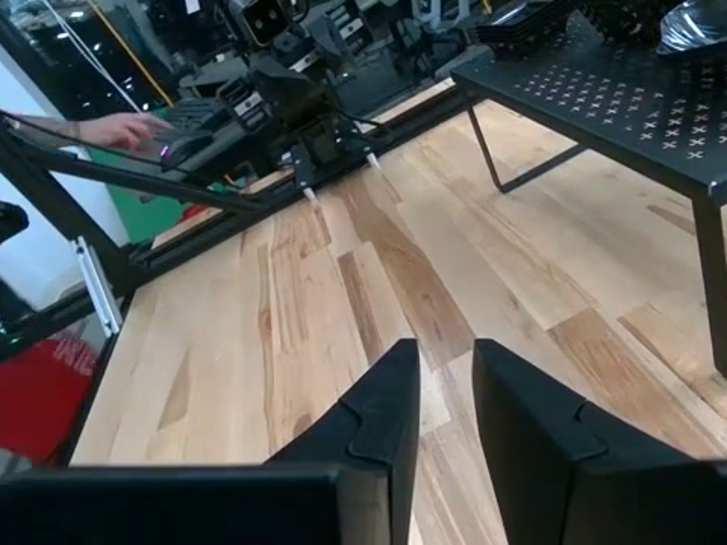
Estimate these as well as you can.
The distance between the lens and the black perforated stand at (x=714, y=126) is 225mm.
The gripper, to aim squarely at the black perforated stand at (x=714, y=126), must move in the image up.
The left/right displacement of the black perforated stand at (x=714, y=126) relative to the tool tip is 132mm right.
